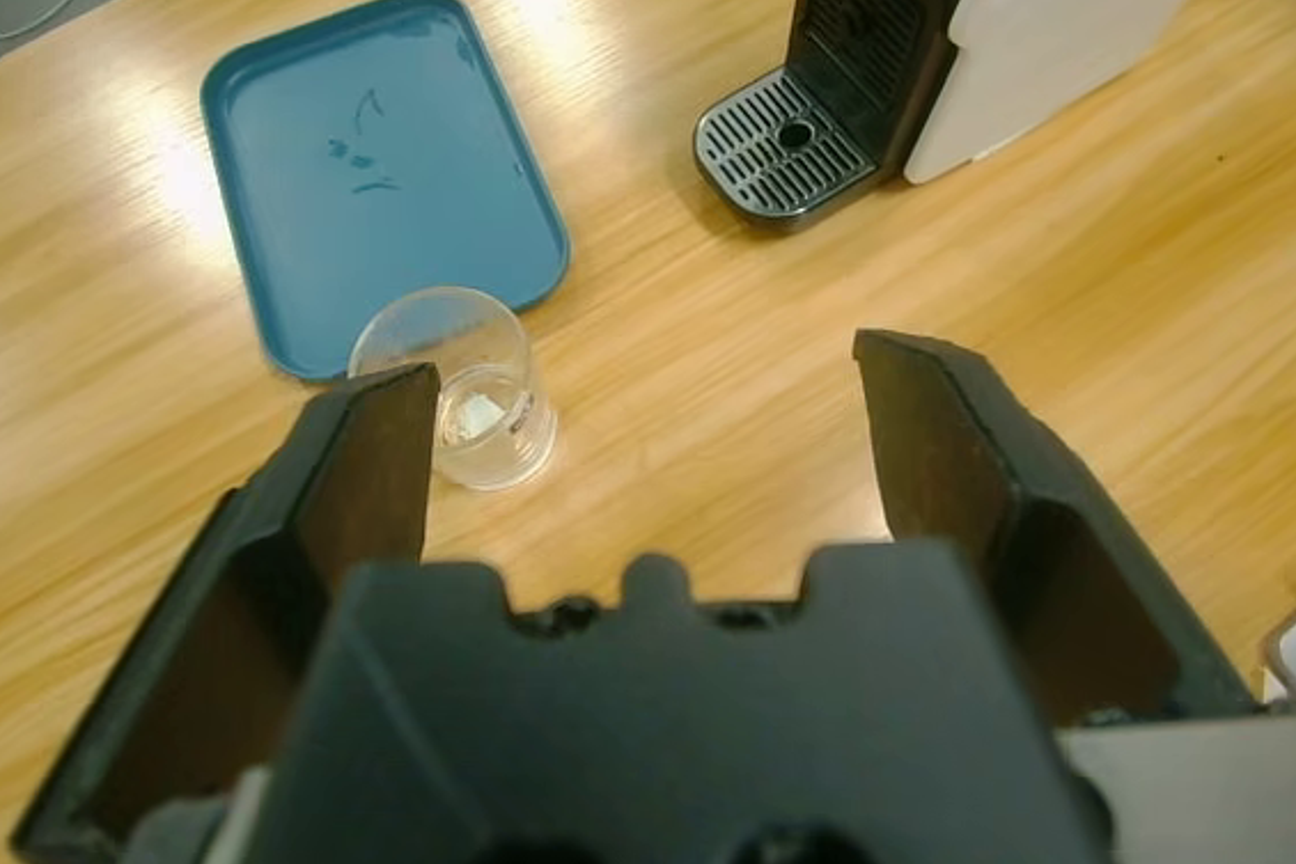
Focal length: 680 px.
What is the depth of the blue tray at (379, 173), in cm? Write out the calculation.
Physical size ~ 17.3 cm
Edges: (232, 232), (518, 127)
Size in pixels = sqrt((518 - 232)**2 + (232 - 127)**2) = 305 px
Distance = focal length * physical size / size in pixels = 680 * 17.3 / 305 = 38.6 cm
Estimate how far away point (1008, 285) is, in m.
0.360
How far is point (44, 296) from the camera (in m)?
0.381
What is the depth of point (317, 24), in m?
0.420
